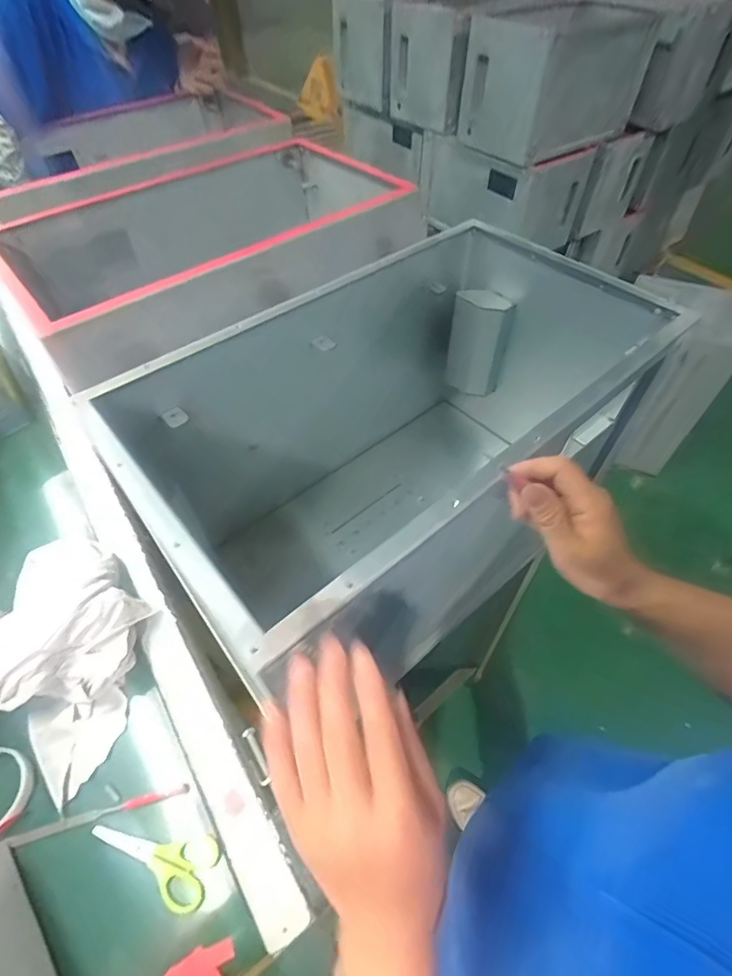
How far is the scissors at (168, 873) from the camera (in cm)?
45.7
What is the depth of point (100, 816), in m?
0.477
